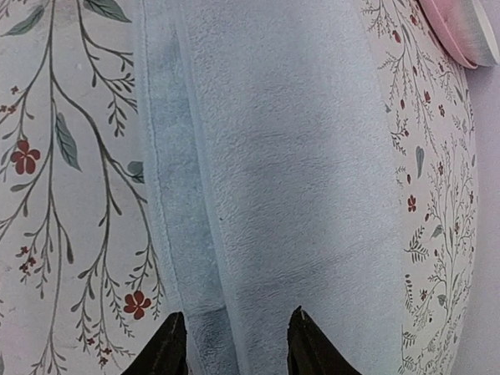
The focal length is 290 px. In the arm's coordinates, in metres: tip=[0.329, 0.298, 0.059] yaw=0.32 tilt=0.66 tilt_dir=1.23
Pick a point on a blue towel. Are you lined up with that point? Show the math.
Blue towel: pixel (274, 195)
Spot straight below the gripper: (196, 287)
Gap right in the picture: about 0.048 m
Gap up in the picture: about 0.046 m
Picture right, in the arm's axes = (cos(yaw), sin(yaw)) = (cos(0.32), sin(0.32)) = (0.949, 0.315)
Picture up, in the arm's axes = (-sin(yaw), cos(yaw)) = (-0.315, 0.949)
Move = gap right * picture right + gap up * picture up = 0.048 * (0.949, 0.315) + 0.046 * (-0.315, 0.949) = (0.031, 0.059) m
Goal = tip + move = (0.329, 0.298) + (0.031, 0.059) = (0.360, 0.357) m
Length of the move = sqrt(0.031^2 + 0.059^2) = 0.067 m
Lined up (within 0.02 m)? 0.067 >= 0.02, so no
